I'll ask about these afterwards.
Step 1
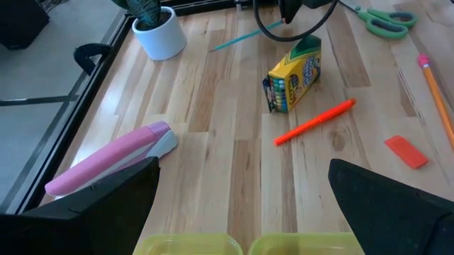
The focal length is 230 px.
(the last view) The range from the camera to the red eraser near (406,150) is 308mm.
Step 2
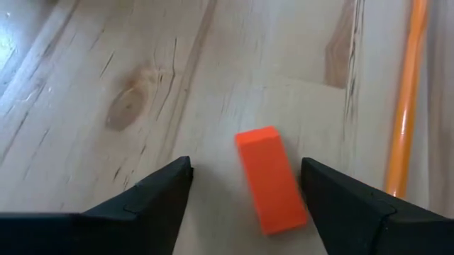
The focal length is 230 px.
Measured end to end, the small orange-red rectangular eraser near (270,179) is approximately 41mm.
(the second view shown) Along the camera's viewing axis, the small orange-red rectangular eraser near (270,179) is 93mm out.
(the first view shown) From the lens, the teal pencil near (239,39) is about 520mm away.
